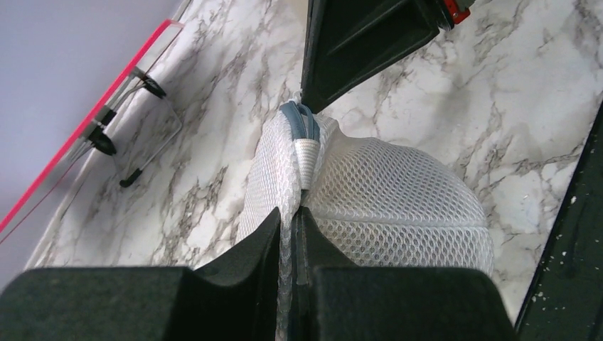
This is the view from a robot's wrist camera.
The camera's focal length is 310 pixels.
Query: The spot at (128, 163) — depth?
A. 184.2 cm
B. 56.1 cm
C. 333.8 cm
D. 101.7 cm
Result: B. 56.1 cm
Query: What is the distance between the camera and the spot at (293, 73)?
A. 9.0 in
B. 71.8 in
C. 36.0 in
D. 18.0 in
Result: D. 18.0 in
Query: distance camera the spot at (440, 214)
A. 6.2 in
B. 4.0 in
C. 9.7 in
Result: A. 6.2 in
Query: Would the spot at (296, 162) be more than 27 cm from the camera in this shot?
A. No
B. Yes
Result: A. No
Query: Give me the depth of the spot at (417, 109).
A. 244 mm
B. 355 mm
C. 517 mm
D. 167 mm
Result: B. 355 mm
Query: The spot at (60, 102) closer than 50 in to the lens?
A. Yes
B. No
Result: A. Yes
